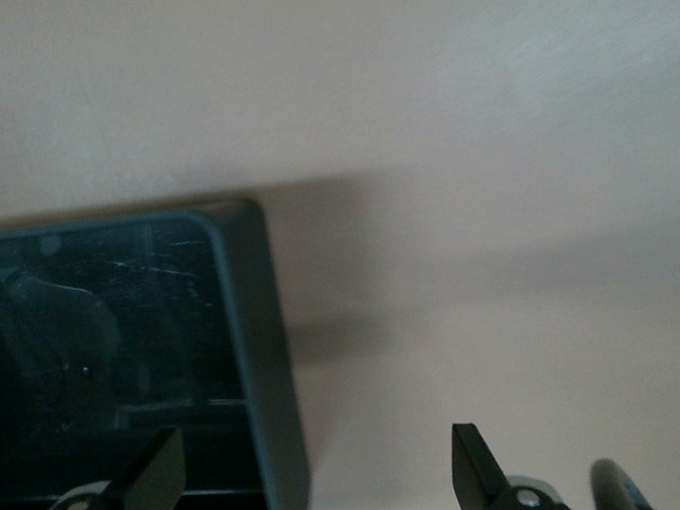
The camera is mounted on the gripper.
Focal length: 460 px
<question>Need depth of point (536, 368) from the camera. (Unit: centimetres) Tell me briefly.</question>
<answer>The depth is 29.7 centimetres.</answer>
<question>Need depth of point (488, 342) from the camera. (Unit: centimetres) Tell me briefly.</question>
<answer>The depth is 29.5 centimetres.</answer>
<question>Need depth of point (575, 231) from the camera. (Unit: centimetres) Tell me briefly.</question>
<answer>The depth is 26.9 centimetres.</answer>
<question>Need depth of point (615, 104) from the camera. (Unit: centimetres) Tell me briefly.</question>
<answer>The depth is 24.8 centimetres.</answer>
<question>Need depth of point (455, 384) from the camera. (Unit: centimetres) Tell me briefly.</question>
<answer>The depth is 30.6 centimetres.</answer>
<question>Need depth of point (608, 328) from the camera. (Unit: centimetres) Tell me briefly.</question>
<answer>The depth is 28.4 centimetres.</answer>
<question>Distance of point (362, 131) from the lens? (Unit: centimetres) Tell me briefly.</question>
<answer>Around 26.6 centimetres.</answer>
